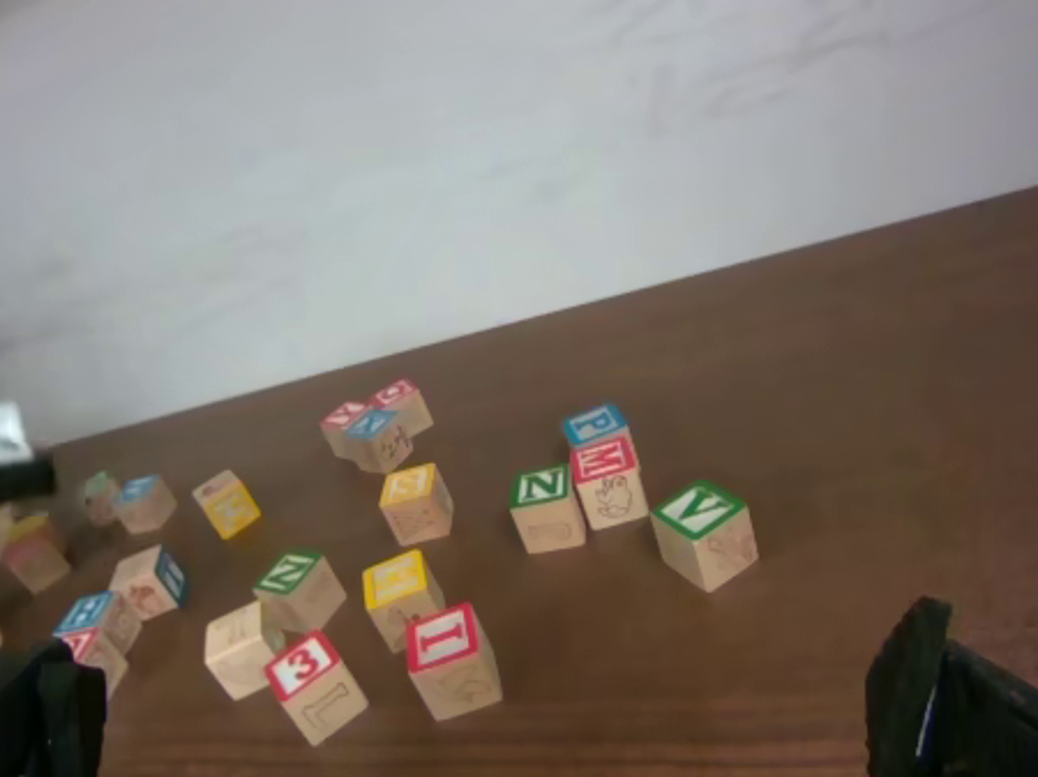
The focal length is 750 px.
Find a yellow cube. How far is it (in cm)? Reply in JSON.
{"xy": [227, 503], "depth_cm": 50.2}
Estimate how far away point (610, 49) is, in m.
0.516
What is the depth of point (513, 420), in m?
0.501
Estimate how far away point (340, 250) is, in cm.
63.4
